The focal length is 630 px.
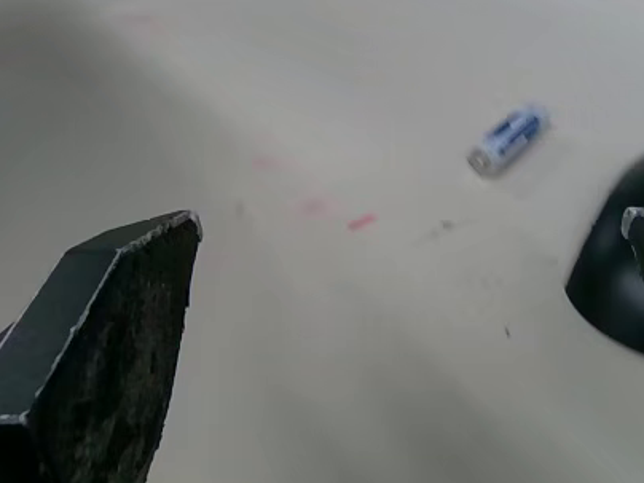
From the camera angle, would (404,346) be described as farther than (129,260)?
Yes

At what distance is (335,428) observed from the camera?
0.17 meters

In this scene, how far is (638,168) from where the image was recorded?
221mm

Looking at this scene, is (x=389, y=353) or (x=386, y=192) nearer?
(x=389, y=353)

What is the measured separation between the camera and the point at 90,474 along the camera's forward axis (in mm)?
66

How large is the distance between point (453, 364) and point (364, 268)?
0.156ft

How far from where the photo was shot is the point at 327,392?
181mm

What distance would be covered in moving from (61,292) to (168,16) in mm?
345

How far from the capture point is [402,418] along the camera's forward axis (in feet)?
0.57

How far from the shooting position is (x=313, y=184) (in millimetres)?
252

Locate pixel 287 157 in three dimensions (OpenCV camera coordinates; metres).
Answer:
(-0.014, -0.036, 0.265)

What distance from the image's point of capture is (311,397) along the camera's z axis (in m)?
0.18

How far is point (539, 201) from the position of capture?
24.0 centimetres

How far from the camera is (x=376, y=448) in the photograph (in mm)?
169

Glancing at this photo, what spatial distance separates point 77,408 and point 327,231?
6.73 inches

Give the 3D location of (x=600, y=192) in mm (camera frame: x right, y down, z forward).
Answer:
(112, -20, 243)

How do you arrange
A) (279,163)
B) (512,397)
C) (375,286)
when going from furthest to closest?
(279,163), (375,286), (512,397)

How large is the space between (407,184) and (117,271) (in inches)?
7.43

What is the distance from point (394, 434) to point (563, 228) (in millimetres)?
107

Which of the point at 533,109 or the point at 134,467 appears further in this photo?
the point at 533,109

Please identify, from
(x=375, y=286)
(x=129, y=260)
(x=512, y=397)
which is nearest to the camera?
(x=129, y=260)

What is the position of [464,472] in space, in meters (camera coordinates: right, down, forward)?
(0.037, 0.059, 0.162)

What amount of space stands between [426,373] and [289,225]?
3.12 inches
